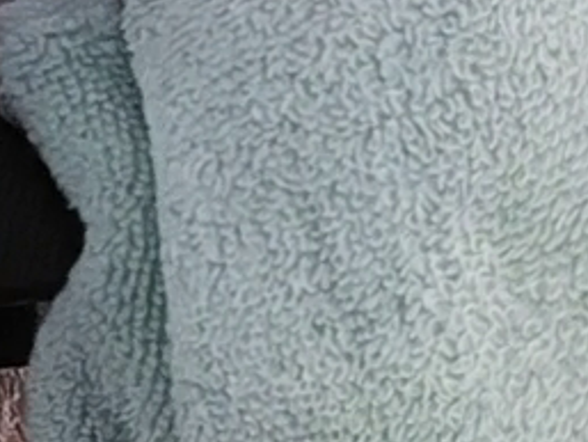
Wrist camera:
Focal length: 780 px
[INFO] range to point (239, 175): 86 millimetres
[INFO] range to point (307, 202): 81 millimetres
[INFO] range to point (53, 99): 102 millimetres
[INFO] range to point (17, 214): 99 millimetres
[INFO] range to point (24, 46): 101 millimetres
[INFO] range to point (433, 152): 73 millimetres
